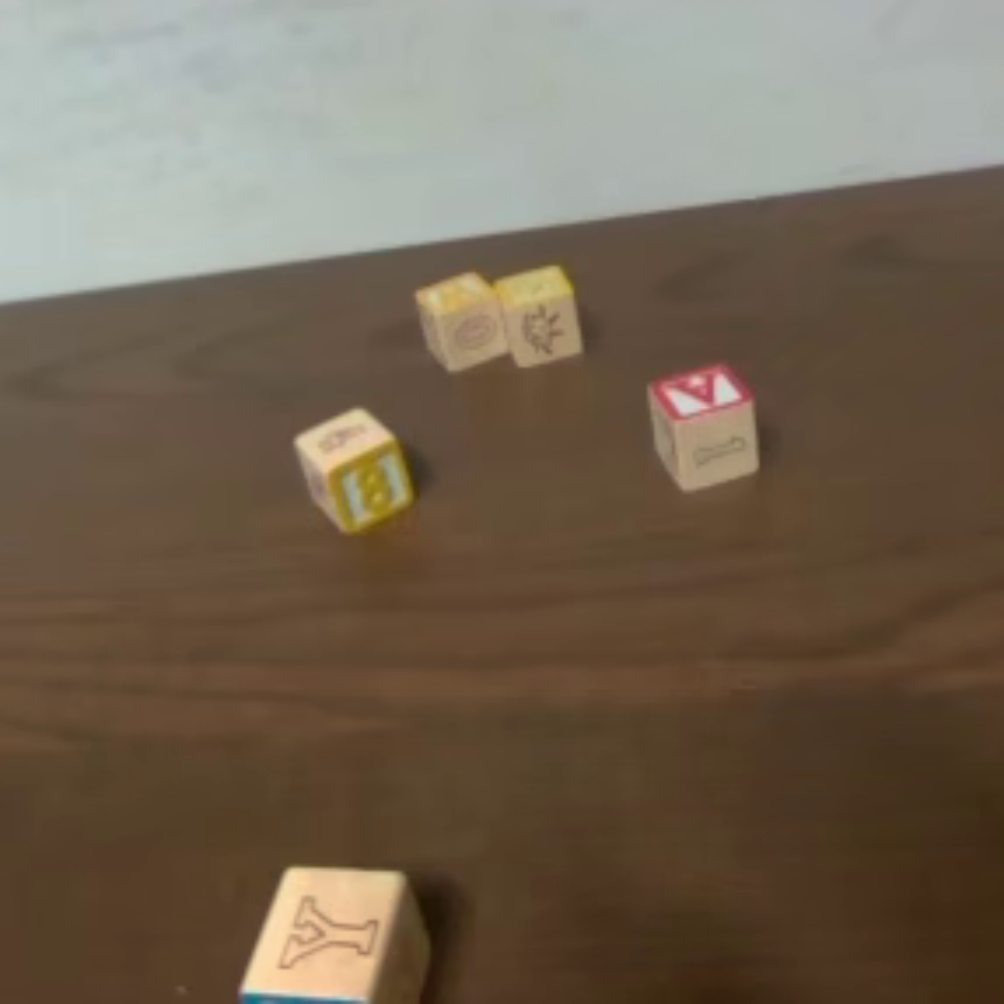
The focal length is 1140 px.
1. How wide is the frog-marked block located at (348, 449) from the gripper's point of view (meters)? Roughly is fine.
0.03 m
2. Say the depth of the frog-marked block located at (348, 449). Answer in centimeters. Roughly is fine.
40 cm
